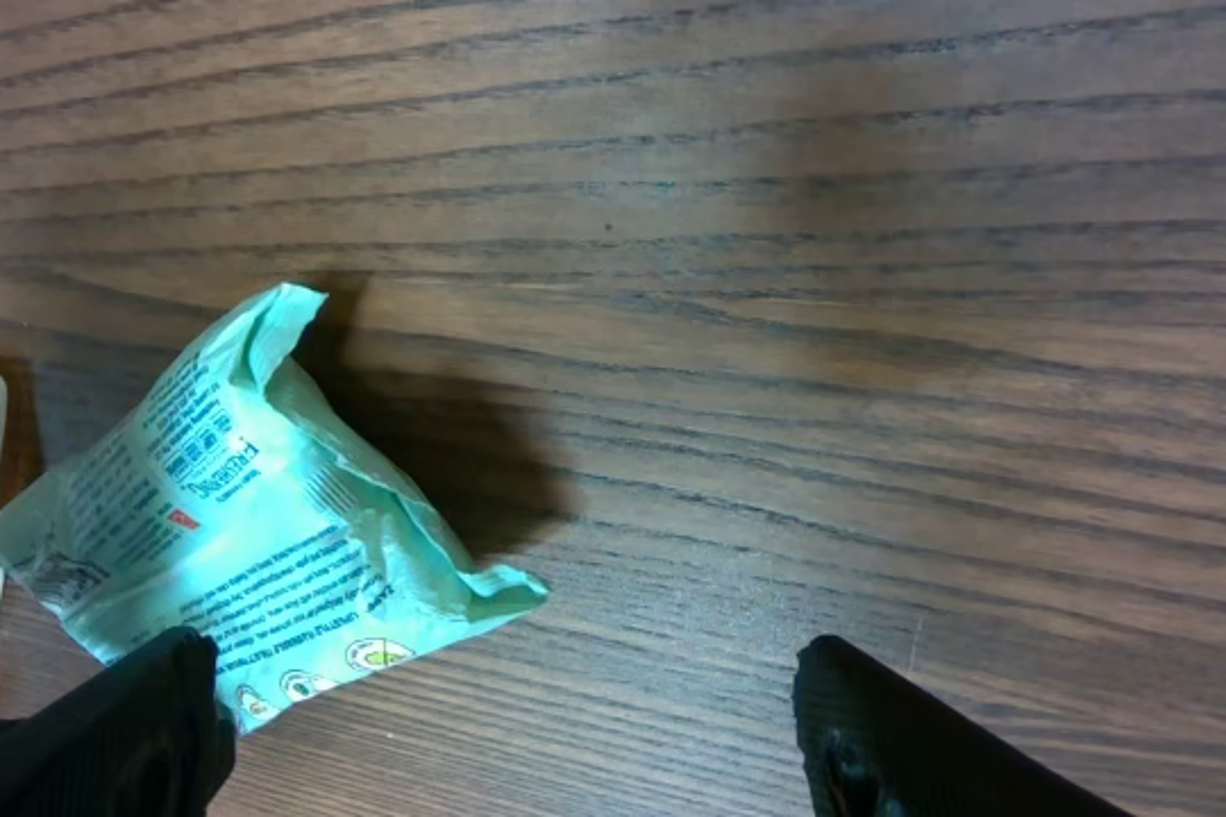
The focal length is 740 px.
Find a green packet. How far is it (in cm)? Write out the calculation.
Pixel: (234, 525)
Edges: (140, 405), (349, 680)
Apparent size = √((349 − 140)² + (680 − 405)²) = 345 px
Physical size ≈ 6.5 cm
Distance from the camera = focal length × physical size ÷ apparent size = 740 × 6.5 ÷ 345 = 13.9 cm
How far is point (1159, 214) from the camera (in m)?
0.100
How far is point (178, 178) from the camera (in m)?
0.142
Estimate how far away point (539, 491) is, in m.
0.145
